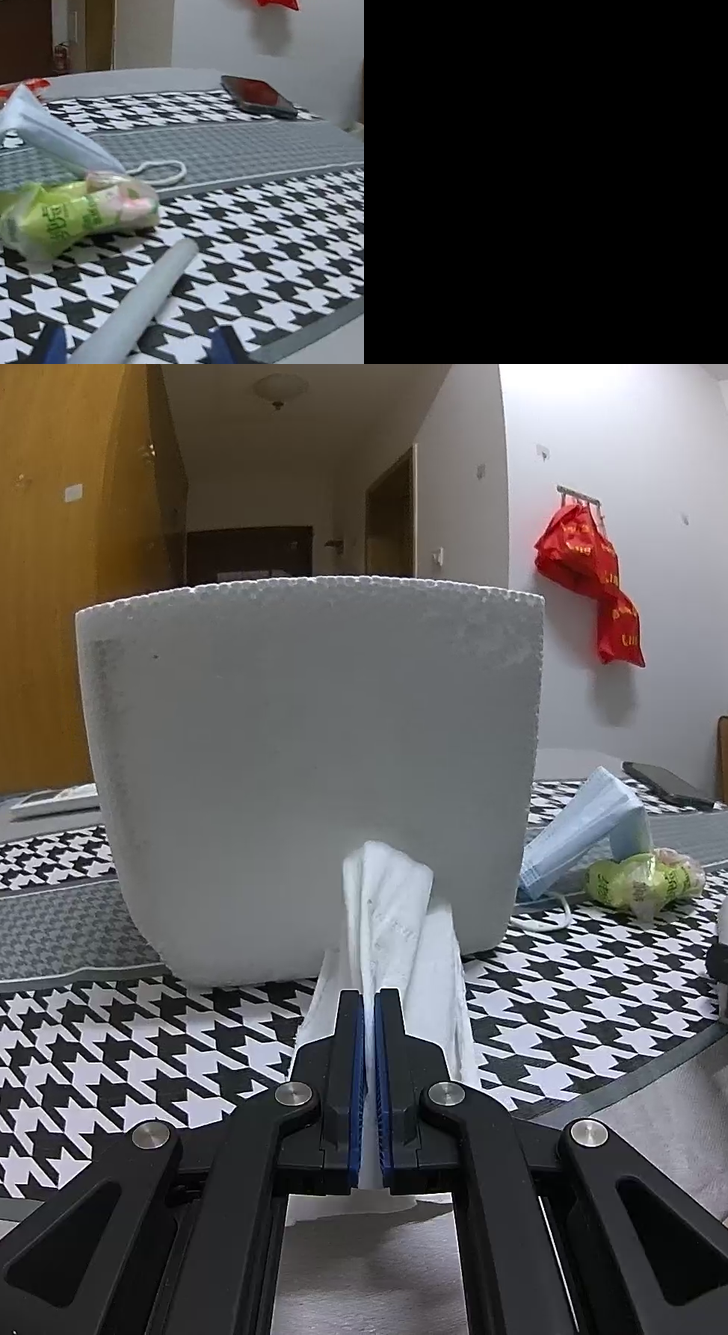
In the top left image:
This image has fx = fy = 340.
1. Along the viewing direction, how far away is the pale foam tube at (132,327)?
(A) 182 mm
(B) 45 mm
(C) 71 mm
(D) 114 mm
D
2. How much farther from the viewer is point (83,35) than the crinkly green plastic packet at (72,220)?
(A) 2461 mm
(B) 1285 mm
A
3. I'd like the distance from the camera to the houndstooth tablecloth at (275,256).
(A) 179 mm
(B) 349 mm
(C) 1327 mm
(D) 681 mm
A
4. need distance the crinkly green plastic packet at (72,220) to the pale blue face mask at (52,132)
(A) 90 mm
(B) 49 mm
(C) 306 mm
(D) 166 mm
B
